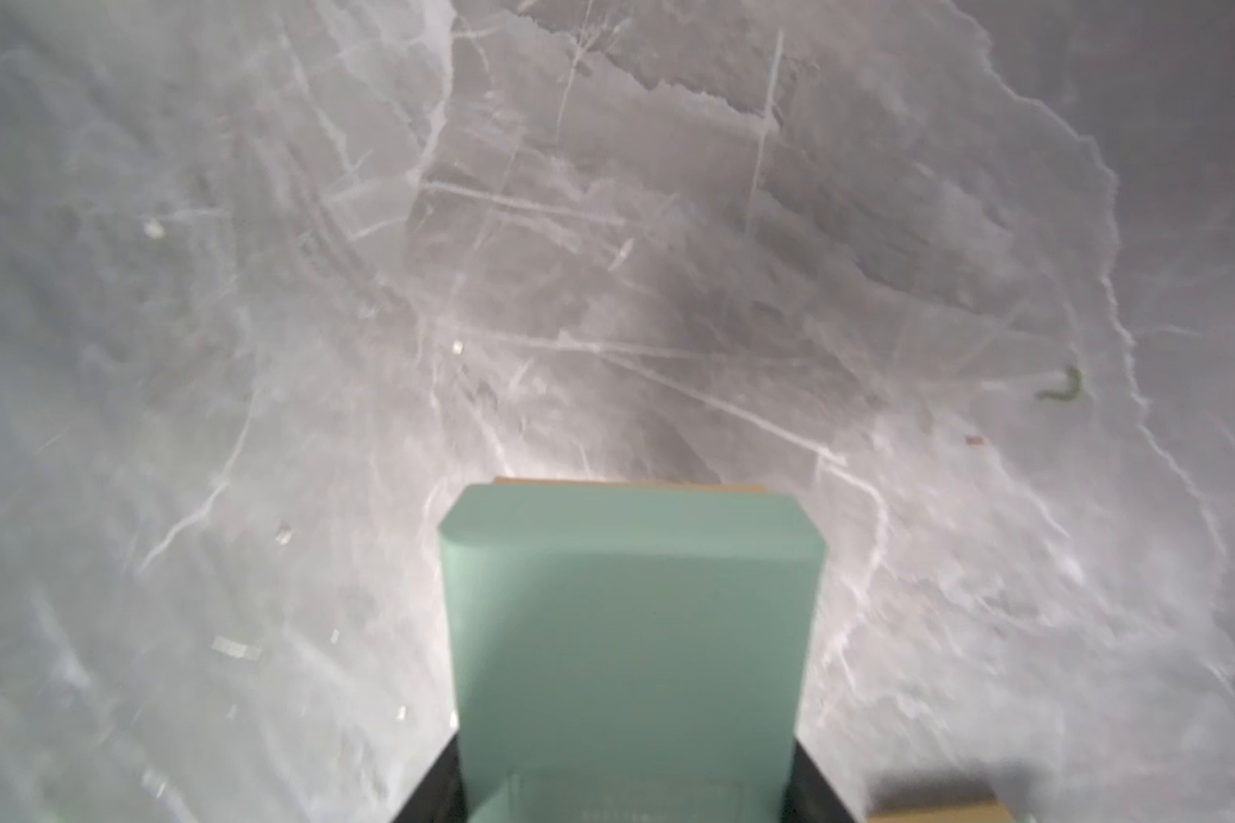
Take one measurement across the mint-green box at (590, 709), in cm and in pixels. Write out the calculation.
True span ≈ 5.0 cm
Edges: (456, 709), (799, 709)
Span in the image = 799 − 456 = 343 px
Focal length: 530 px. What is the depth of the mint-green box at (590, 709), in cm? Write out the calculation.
Distance from the camera = focal length × true span / span in the image = 530 × 5.0 / 343 = 7.7 cm
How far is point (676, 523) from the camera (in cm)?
7.4
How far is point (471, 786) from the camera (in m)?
0.082
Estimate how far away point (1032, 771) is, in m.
0.185
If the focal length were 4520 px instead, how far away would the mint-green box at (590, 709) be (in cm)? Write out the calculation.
Distance from the camera = focal length × true span / span in the image = 4520 × 5.0 / 343 = 65.9 cm
